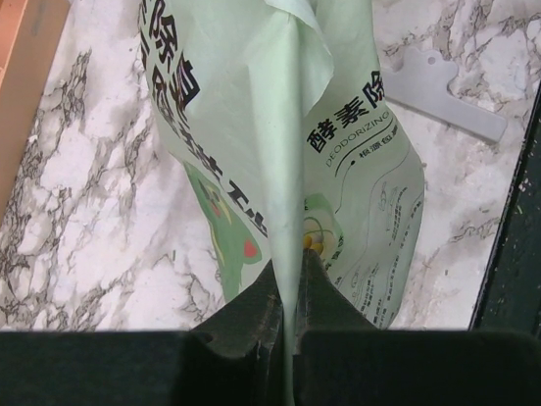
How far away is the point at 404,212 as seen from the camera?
222 mm

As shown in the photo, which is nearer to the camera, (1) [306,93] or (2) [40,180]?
(1) [306,93]

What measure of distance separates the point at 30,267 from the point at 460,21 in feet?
1.37

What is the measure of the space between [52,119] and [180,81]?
0.939 ft

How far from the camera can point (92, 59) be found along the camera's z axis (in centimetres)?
39.1

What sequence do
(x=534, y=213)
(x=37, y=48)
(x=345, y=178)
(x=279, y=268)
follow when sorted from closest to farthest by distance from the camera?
(x=279, y=268)
(x=345, y=178)
(x=534, y=213)
(x=37, y=48)

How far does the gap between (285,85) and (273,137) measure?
0.01 m

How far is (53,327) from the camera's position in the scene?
37.6 cm

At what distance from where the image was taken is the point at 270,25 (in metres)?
0.11

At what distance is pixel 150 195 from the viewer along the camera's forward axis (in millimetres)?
371

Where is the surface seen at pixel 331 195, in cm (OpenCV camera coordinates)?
(2.5, -0.3, 16.8)

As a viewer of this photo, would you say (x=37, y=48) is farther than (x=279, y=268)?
Yes

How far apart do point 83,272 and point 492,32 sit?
395mm

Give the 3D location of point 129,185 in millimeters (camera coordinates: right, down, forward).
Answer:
(-117, -15, 375)

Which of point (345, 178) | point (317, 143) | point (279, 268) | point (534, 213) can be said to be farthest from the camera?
point (534, 213)

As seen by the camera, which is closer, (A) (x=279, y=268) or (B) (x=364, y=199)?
(A) (x=279, y=268)

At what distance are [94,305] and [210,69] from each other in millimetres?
296

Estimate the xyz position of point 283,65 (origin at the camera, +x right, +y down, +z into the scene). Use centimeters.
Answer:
(0.4, -3.5, 10.9)

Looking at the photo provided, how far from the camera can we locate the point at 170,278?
0.36m

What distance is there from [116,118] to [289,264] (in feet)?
1.04

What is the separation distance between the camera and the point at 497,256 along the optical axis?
1.038ft

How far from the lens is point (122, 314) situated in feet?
1.20

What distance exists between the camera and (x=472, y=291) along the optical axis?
317 millimetres
